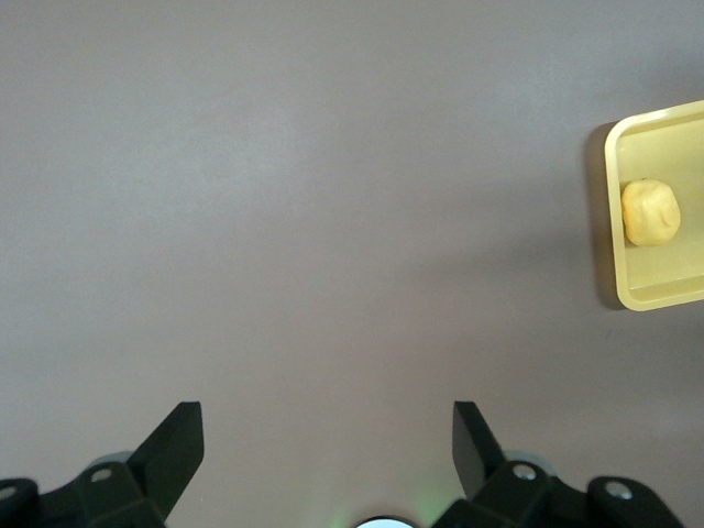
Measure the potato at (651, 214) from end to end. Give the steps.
Actual size: about 8.6 cm
Edge pixels: (644, 179), (657, 244)
Apparent size = sqrt((657 - 644)^2 + (244 - 179)^2) = 66 px
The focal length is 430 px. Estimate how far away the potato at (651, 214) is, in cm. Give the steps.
Depth = focal length * actual size / apparent size = 430 * 8.6 / 66 = 56.0 cm
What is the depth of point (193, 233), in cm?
60.5
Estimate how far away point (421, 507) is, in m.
0.67
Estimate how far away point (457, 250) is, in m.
0.59
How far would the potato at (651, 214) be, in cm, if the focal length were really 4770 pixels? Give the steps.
Depth = focal length * actual size / apparent size = 4770 * 8.6 / 66 = 621.5 cm
